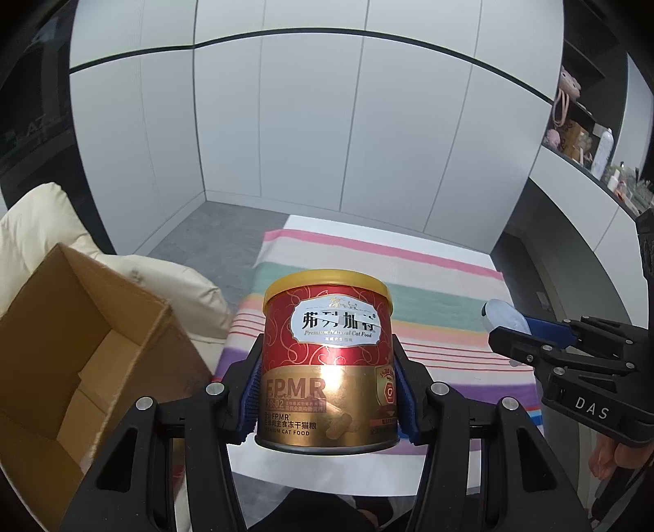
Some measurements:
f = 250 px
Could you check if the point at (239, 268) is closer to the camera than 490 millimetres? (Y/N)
N
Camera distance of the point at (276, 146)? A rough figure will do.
1135 millimetres
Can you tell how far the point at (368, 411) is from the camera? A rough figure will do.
74 millimetres
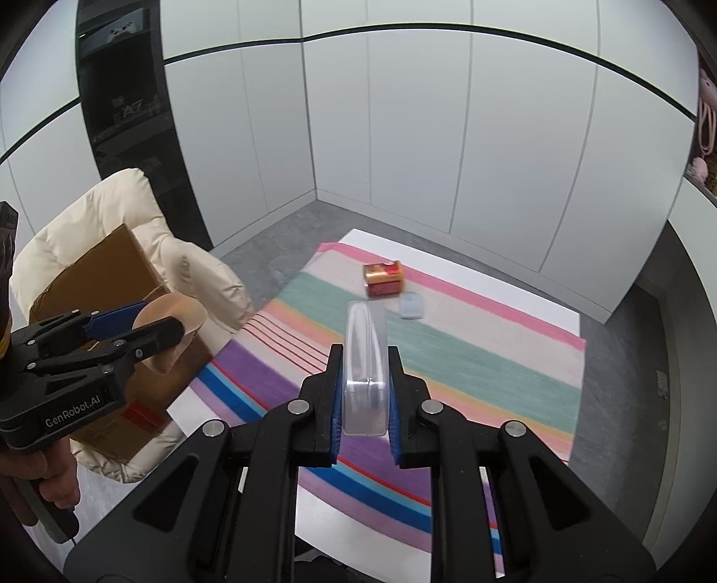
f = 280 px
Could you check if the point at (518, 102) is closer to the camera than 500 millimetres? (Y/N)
N
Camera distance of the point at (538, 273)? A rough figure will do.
1045 millimetres
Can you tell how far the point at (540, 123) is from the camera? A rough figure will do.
692 millimetres
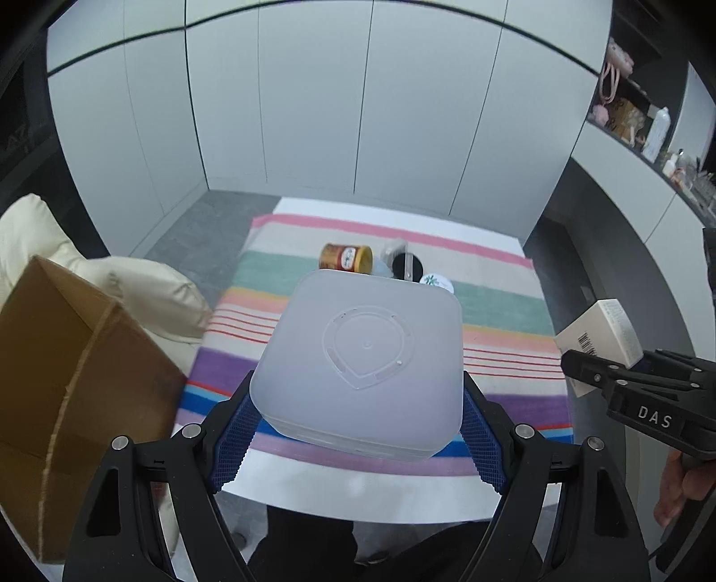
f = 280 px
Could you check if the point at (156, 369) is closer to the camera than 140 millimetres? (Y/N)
N
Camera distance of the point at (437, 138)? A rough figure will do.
931 millimetres
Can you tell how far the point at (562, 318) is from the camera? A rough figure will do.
1005 millimetres
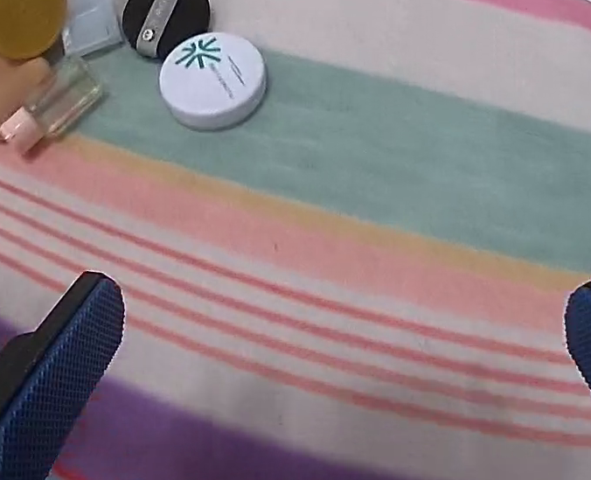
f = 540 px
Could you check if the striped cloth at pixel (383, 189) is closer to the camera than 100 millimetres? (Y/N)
N
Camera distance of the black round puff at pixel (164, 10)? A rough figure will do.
281 millimetres
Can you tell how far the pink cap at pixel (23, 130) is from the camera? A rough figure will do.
253 millimetres
